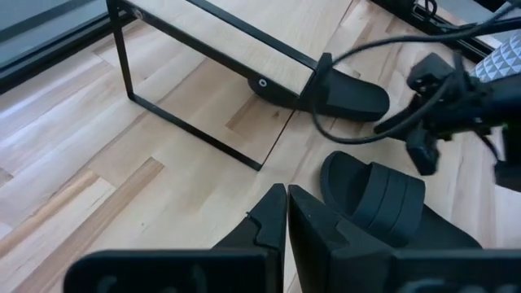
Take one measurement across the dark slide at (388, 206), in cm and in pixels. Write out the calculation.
True span: about 22.5 cm
Edges: (320, 180), (473, 238)
Span in pixels = sqrt((473 - 320)^2 + (238 - 180)^2) = 164 px
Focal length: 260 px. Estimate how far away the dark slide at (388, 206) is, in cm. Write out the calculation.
Depth = focal length * true span / span in pixels = 260 * 22.5 / 164 = 35.7 cm
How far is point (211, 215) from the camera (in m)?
0.297
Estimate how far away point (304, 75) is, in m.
0.244
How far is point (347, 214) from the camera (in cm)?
32.6
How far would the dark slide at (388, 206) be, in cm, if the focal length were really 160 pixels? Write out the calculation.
Depth = focal length * true span / span in pixels = 160 * 22.5 / 164 = 22.0 cm
